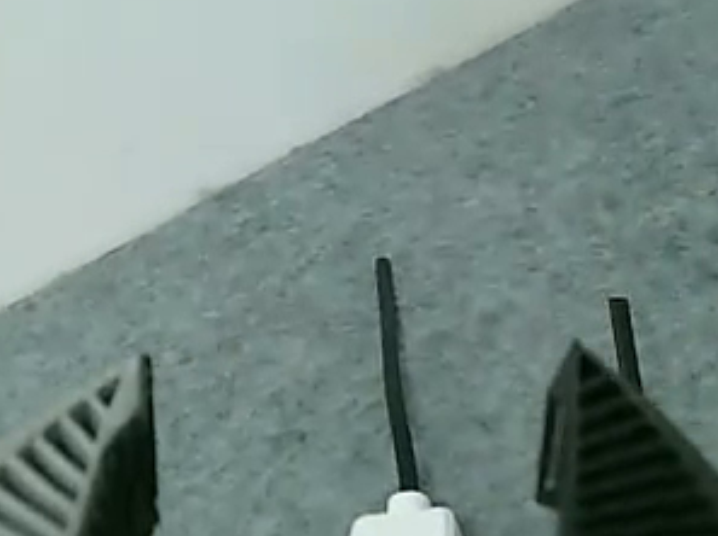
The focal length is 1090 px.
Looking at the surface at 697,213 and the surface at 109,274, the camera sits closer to the surface at 697,213.
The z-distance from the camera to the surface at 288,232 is 45.7 cm.
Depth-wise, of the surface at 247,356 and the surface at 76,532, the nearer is the surface at 76,532.
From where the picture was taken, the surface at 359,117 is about 51.7 cm away.
